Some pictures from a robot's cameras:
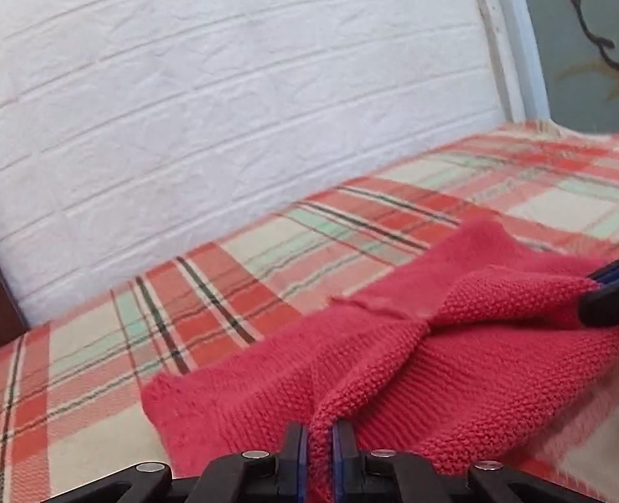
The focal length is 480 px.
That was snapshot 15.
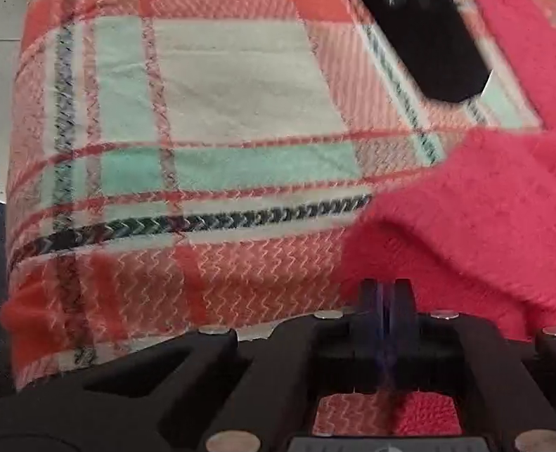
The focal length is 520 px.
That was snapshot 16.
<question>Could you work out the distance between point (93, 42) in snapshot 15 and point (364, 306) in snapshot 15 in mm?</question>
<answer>475mm</answer>
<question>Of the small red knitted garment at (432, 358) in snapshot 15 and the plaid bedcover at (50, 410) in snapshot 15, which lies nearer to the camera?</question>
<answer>the small red knitted garment</answer>
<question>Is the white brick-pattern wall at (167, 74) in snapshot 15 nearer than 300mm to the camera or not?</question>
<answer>no</answer>
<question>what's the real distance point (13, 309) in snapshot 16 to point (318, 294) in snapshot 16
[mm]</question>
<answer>104mm</answer>
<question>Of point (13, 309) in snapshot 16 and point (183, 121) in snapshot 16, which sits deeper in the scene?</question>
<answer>point (183, 121) in snapshot 16</answer>
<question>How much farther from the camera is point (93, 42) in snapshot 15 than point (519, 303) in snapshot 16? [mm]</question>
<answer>327mm</answer>
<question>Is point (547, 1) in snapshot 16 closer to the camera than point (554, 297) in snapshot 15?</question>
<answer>no</answer>
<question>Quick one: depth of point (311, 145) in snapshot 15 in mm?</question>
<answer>650mm</answer>
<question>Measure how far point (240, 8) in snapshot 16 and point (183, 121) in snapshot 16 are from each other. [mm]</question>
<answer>88mm</answer>
